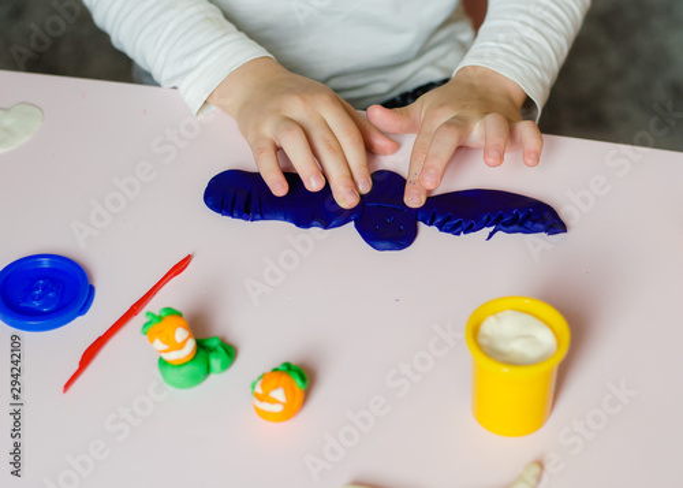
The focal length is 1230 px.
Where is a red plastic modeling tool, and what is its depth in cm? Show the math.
Position in the image: (126, 319)
Opposite edges: (64, 391), (190, 254)
Span in the image = √((190 − 64)² + (391 − 254)²) = 186 px
Actual span ≈ 11.4 cm
Distance = focal length × actual span / span in the image = 1230 × 11.4 / 186 = 75.4 cm
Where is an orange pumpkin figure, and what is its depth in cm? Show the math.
Position in the image: (185, 350)
Opposite edges: (145, 323), (217, 373)
Span in the image = √((217 − 145)² + (373 − 323)²) = 88 px
Actual span ≈ 5.3 cm
Distance = focal length × actual span / span in the image = 1230 × 5.3 / 88 = 74.1 cm
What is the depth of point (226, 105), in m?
0.92
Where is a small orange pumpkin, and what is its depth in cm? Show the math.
Position in the image: (279, 392)
Opposite edges: (261, 417), (299, 368)
Span in the image = √((299 − 261)² + (417 − 368)²) = 62 px
Actual span ≈ 3.6 cm
Distance = focal length × actual span / span in the image = 1230 × 3.6 / 62 = 71.4 cm
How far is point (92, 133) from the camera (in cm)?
89.7
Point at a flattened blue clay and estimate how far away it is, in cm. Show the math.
Position in the image: (381, 208)
Opposite edges: (204, 197), (562, 222)
Span in the image = √((562 − 204)² + (222 − 197)²) = 359 px
Actual span ≈ 24.2 cm
Distance = focal length × actual span / span in the image = 1230 × 24.2 / 359 = 82.9 cm
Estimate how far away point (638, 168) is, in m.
0.85
